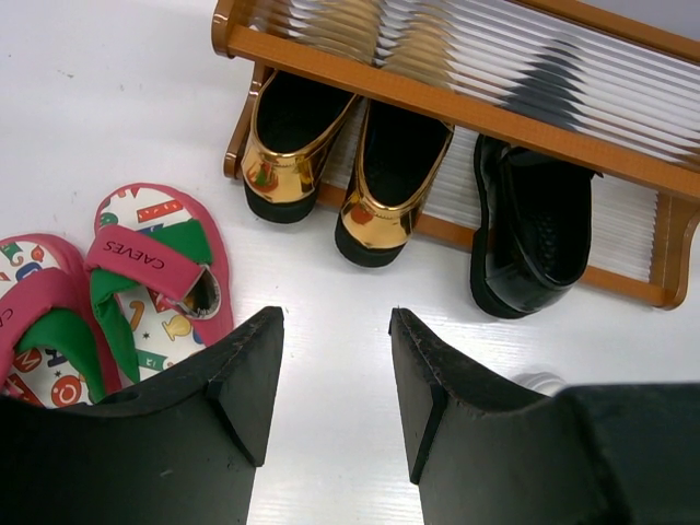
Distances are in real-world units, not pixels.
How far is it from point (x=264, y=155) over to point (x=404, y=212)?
approx. 0.117 meters
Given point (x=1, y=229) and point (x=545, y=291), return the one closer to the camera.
point (x=545, y=291)
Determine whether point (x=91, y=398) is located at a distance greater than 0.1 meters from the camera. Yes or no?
yes
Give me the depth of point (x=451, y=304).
approx. 0.446 meters
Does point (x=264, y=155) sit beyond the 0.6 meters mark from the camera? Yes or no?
no
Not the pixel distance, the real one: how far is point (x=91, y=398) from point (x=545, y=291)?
approx. 0.380 meters
